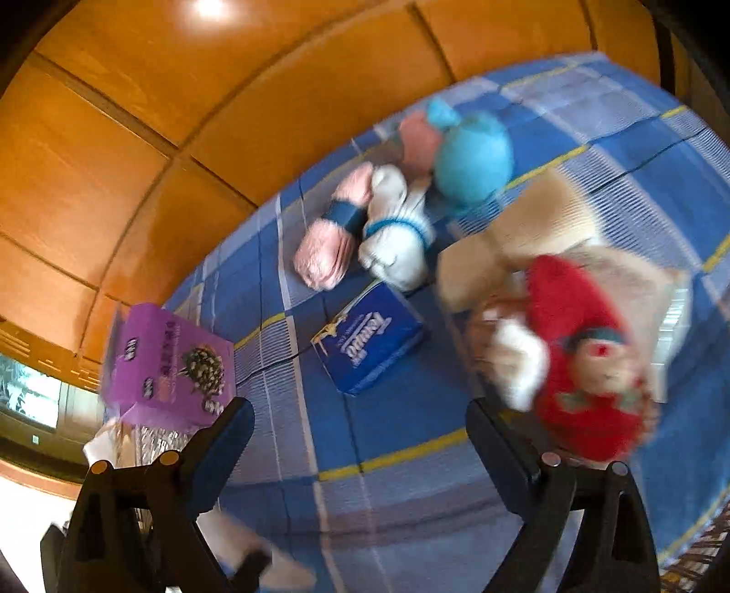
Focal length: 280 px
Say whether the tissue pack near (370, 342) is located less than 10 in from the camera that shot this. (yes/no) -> yes
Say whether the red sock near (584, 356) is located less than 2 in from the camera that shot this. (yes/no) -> no
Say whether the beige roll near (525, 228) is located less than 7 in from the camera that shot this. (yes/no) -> yes
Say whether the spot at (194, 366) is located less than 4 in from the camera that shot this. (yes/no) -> no
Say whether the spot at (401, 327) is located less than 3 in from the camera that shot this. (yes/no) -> no
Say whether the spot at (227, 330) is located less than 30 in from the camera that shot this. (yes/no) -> yes
